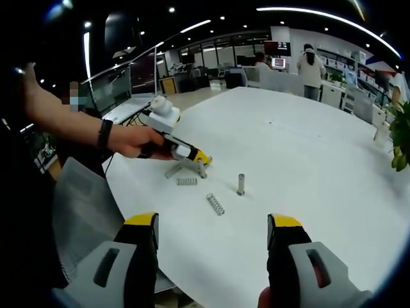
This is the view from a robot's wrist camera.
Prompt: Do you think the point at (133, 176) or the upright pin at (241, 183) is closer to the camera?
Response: The upright pin at (241, 183) is the nearer one.

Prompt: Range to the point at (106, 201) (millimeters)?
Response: 343mm, roughly.

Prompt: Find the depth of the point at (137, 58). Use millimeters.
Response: I'd say 512mm.

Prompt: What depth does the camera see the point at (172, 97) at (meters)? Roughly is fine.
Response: It's roughly 4.36m from the lens.

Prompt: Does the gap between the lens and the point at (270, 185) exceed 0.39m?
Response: no

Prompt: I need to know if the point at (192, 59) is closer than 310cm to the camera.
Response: no

